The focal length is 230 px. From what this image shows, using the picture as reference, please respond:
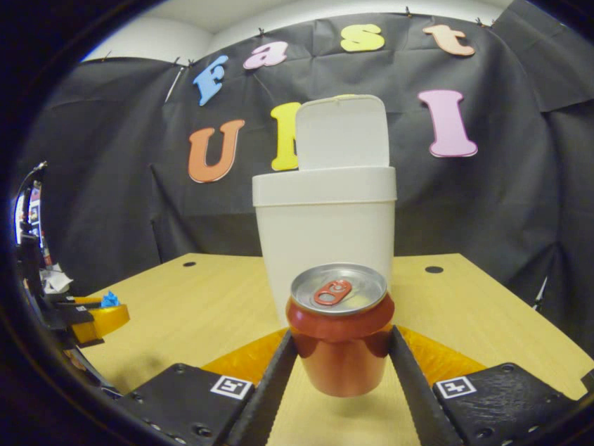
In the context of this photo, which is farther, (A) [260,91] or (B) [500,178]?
(A) [260,91]

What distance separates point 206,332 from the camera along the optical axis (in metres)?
0.365

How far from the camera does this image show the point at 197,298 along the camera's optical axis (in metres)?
0.520

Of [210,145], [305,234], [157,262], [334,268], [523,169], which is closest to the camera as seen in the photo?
[334,268]

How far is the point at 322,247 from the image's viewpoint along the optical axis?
283 mm

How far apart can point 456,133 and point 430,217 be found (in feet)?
1.096

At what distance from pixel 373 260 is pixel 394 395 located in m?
0.205

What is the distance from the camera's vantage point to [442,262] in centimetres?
56.7

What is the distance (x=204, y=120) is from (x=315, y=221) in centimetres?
96.8

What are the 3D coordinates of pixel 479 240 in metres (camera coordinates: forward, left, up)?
(0.568, -0.599, -0.061)

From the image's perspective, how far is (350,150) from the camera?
409 mm

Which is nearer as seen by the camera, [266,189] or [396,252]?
[266,189]

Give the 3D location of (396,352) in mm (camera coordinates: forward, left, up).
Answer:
(97, -51, -82)

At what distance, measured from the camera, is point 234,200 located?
86.9cm

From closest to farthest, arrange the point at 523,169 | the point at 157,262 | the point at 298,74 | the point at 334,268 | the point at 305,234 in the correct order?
the point at 334,268
the point at 305,234
the point at 523,169
the point at 298,74
the point at 157,262

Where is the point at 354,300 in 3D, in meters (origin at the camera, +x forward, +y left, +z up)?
(0.100, -0.027, -0.042)

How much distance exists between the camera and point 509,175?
1.559 feet

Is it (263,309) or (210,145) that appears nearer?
(263,309)

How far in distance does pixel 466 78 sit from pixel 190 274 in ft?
4.136

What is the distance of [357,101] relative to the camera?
0.376 meters

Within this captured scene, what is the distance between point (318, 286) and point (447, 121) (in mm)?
740

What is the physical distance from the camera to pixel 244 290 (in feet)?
1.834

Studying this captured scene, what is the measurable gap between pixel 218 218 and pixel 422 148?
816mm
